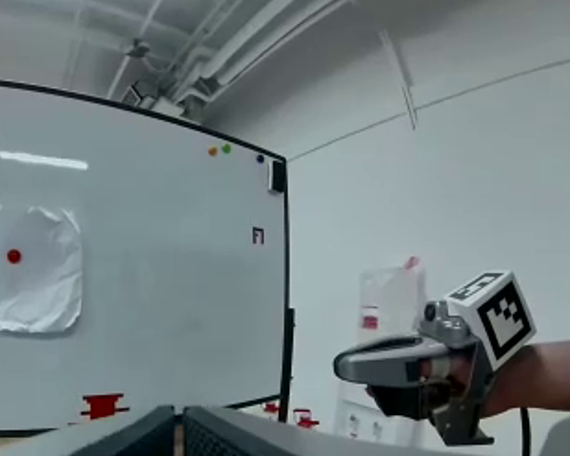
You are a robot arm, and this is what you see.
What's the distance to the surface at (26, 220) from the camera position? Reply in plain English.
About 45.1 centimeters.

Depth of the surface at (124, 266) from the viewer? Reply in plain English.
Maybe 60.9 centimeters.

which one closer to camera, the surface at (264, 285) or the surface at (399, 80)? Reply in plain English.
Pretty sure it's the surface at (264, 285).

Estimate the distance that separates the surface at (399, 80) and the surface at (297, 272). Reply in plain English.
They're about 128.8 centimeters apart.

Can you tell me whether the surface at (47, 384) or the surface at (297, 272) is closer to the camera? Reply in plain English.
The surface at (47, 384) sits closer.

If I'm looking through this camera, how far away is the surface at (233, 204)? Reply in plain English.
Roughly 90.6 centimeters from the viewpoint.

